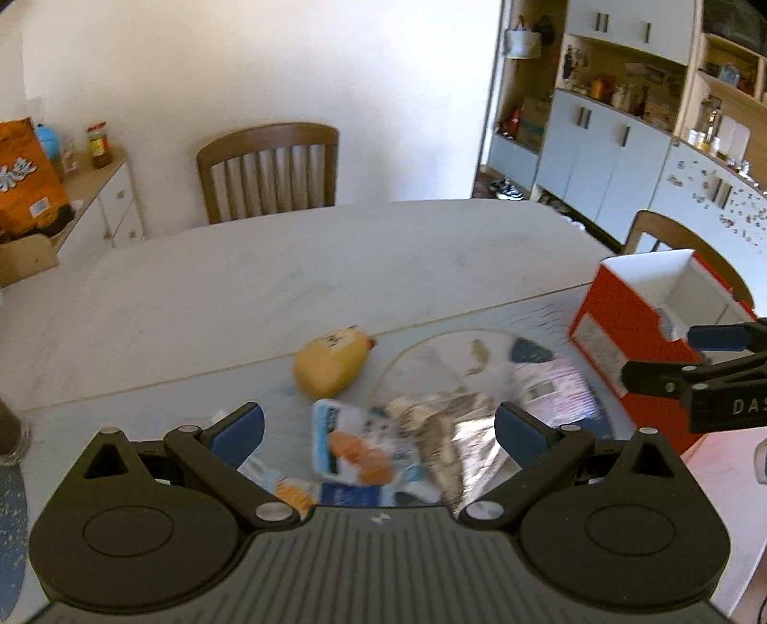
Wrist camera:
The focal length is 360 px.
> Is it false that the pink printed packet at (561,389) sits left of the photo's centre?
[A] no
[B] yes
[B] yes
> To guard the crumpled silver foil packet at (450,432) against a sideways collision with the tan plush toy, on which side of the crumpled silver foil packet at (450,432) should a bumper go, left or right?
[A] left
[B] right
[A] left
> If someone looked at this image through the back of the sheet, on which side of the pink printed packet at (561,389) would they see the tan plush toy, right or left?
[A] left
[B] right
[B] right
